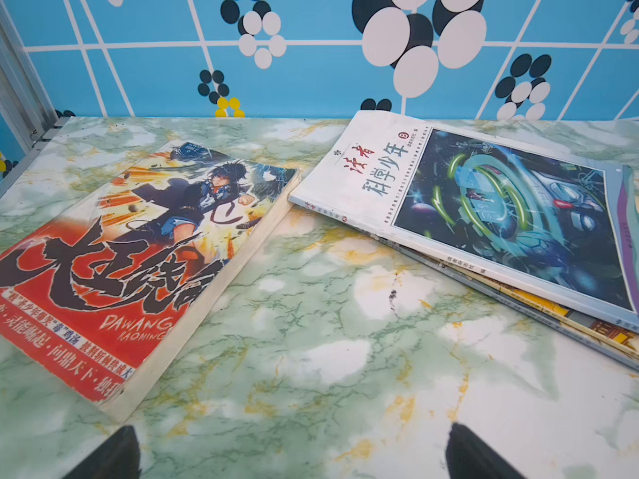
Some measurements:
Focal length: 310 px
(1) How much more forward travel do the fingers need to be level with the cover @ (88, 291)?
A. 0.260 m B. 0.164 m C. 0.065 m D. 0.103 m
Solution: D
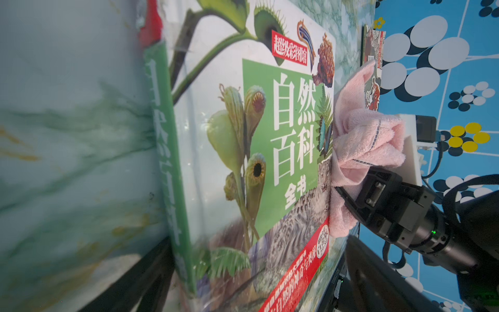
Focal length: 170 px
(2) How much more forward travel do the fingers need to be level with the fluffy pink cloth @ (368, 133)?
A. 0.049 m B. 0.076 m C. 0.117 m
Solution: C
